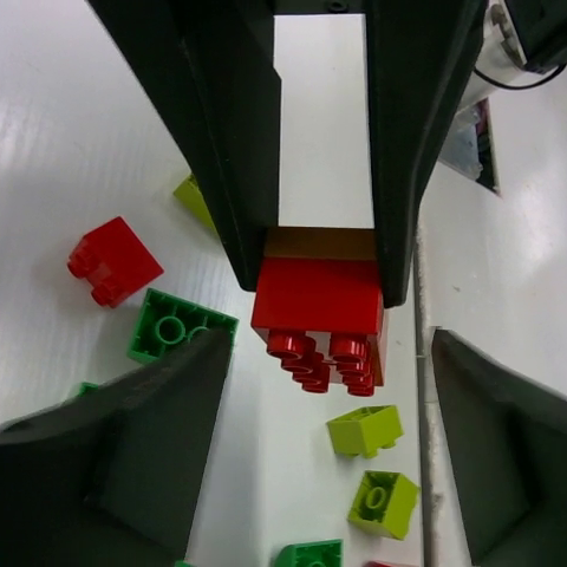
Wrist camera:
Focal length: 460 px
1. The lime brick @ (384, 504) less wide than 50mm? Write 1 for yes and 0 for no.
1
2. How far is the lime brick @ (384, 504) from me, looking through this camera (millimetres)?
266
